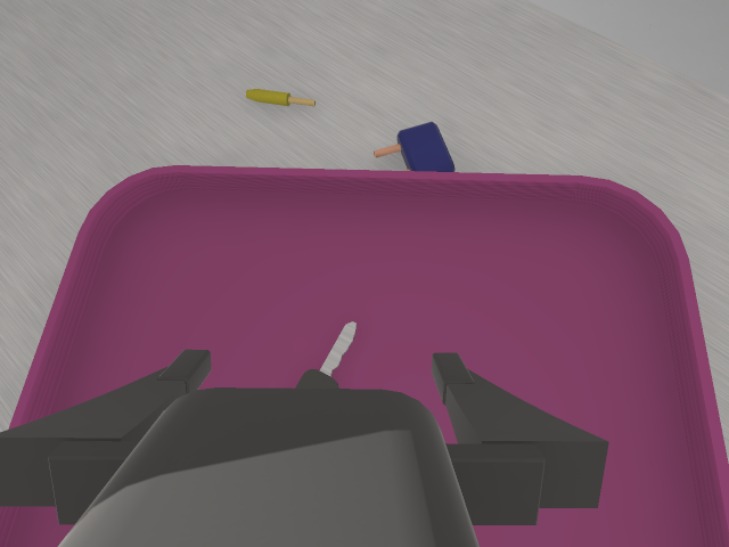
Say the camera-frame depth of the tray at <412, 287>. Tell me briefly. Its depth is about 237 millimetres.
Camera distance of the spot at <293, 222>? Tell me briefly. Approximately 258 millimetres.
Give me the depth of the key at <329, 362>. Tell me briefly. 224 millimetres, roughly.
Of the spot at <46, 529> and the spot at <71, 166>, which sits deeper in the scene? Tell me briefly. That would be the spot at <71, 166>.
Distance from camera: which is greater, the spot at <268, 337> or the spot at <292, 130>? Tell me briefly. My answer is the spot at <292, 130>.
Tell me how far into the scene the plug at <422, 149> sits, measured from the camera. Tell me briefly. Its depth is about 257 millimetres.
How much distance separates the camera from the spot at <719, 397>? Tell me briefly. It's about 208 millimetres away.
